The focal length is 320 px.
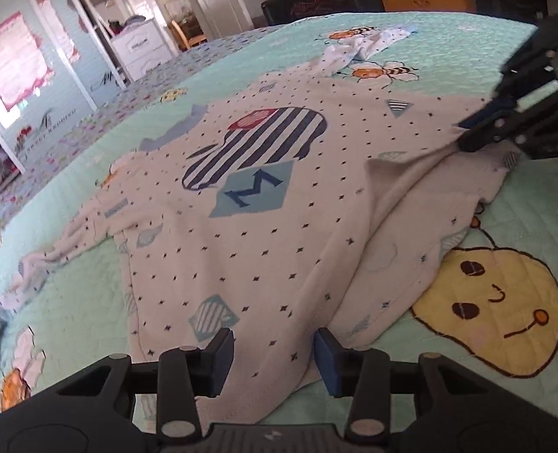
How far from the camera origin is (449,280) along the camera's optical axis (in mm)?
153

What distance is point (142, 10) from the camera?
3640 mm

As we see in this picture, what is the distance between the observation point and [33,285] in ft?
0.984

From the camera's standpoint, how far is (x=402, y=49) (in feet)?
1.507

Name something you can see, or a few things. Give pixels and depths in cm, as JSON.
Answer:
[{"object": "bed", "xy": [505, 206], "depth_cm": 17.1}]

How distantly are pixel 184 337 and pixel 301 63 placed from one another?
1.736 ft

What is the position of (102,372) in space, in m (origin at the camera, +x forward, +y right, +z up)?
(0.079, -0.054, -0.043)

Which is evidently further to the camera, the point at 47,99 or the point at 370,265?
the point at 47,99

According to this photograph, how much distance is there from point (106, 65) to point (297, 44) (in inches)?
76.78

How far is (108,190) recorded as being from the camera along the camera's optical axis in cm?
40.4

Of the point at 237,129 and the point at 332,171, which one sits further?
the point at 237,129

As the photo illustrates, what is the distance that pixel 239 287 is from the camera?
198mm

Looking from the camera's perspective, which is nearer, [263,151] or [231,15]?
[263,151]

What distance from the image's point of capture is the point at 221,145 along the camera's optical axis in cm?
36.7

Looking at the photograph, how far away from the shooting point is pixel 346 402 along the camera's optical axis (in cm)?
12.8

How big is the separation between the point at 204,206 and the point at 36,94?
228.7 centimetres

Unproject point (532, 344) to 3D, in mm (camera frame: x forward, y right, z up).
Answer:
(109, 121, -51)

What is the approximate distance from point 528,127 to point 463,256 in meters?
0.099
